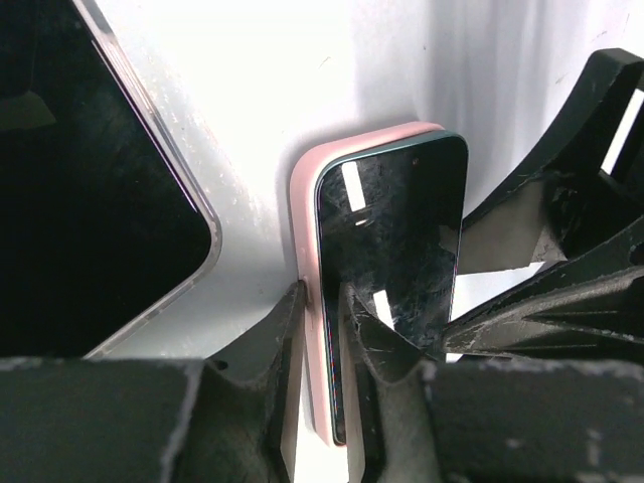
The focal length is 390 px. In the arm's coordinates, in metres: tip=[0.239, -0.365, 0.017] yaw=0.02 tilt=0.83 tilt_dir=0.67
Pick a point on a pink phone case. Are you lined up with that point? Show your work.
Pink phone case: at (306, 230)
Spot straight below the gripper: (320, 291)
Error right in the picture ≈ -0.006 m
Error up in the picture ≈ 0.026 m
Picture right, in the arm's axes = (cos(yaw), sin(yaw)) = (cos(0.02), sin(0.02)) = (1.000, 0.020)
Picture up, in the arm's axes = (-sin(yaw), cos(yaw)) = (-0.020, 1.000)
Move = error right × picture right + error up × picture up = -0.006 × (1.000, 0.020) + 0.026 × (-0.020, 1.000) = (-0.007, 0.026) m
New position = tip + move = (0.239, -0.365) + (-0.007, 0.026) = (0.232, -0.339) m
Length of the move = √((-0.007)² + 0.026²) = 0.027 m
Lined up (within 0.02 m)? 0.027 ≥ 0.02, so no
